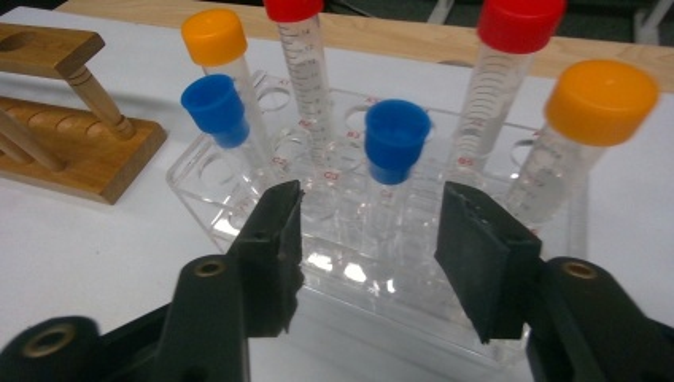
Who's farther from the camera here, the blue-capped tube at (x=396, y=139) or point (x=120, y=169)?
point (x=120, y=169)
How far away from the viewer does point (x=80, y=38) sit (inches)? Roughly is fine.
around 8 in
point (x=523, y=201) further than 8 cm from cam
yes
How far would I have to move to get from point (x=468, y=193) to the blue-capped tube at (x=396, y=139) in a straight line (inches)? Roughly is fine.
around 1 in
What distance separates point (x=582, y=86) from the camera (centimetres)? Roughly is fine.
around 8 cm
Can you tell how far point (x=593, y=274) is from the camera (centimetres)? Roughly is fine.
around 6 cm
